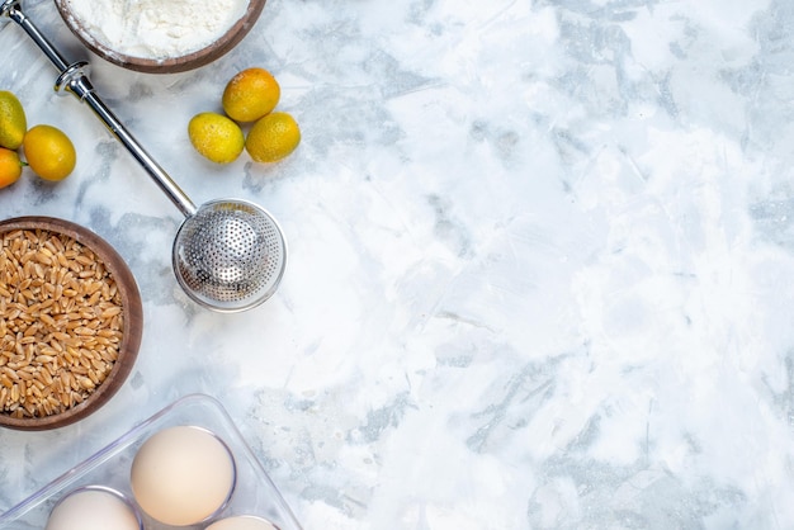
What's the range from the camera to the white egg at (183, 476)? Looks like 61.1 centimeters.
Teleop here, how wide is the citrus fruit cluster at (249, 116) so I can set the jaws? The citrus fruit cluster at (249, 116): about 4.7 centimeters.
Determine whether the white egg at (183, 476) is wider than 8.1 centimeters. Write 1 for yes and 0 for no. 0
